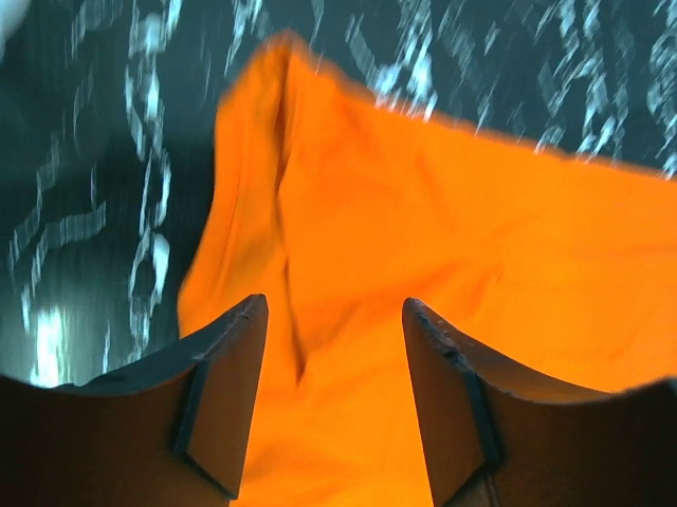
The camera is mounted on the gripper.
- depth at pixel (171,141): 25.5 centimetres.
- pixel (158,262) distance to camera: 25.0 centimetres.
- pixel (191,111) z distance from camera: 26.0 centimetres.
- sensor-to-pixel (623,19) distance: 42.6 centimetres.
- pixel (534,346) distance from viewpoint: 35.9 centimetres.
